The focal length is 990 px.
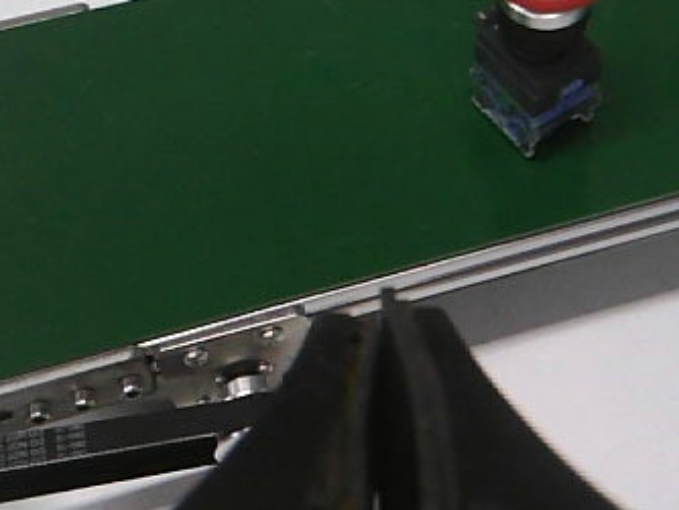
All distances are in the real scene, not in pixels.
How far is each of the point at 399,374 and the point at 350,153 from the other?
246 millimetres

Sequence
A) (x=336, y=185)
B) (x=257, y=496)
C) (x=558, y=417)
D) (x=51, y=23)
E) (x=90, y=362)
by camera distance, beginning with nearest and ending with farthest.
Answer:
(x=257, y=496), (x=90, y=362), (x=336, y=185), (x=558, y=417), (x=51, y=23)

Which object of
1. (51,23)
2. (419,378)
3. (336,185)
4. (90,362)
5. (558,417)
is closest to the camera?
(419,378)

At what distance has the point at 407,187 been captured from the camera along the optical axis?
13.30 inches

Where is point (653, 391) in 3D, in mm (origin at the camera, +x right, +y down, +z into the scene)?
(114, 49, 366)

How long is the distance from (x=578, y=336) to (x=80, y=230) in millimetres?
186

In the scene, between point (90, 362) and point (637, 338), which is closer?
point (90, 362)

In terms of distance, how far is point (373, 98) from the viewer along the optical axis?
0.359 metres

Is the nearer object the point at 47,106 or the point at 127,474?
the point at 127,474

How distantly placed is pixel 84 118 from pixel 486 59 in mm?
150

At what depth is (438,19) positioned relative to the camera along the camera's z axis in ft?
1.230

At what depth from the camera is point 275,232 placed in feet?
1.096

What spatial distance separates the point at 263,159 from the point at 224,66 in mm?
47

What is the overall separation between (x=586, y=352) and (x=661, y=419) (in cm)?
3.5

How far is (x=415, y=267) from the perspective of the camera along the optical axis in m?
0.324

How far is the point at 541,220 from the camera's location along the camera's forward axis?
32.6 centimetres

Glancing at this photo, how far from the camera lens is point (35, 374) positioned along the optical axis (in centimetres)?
31.6

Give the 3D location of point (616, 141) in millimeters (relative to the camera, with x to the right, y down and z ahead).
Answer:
(96, -39, 338)

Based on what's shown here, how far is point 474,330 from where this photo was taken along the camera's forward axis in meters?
0.379

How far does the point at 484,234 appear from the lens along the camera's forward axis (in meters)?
0.326

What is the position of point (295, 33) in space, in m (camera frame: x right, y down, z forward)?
(-0.017, -0.085, 0.378)

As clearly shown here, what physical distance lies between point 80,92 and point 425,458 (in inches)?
12.37

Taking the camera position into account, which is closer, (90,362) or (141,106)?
(90,362)
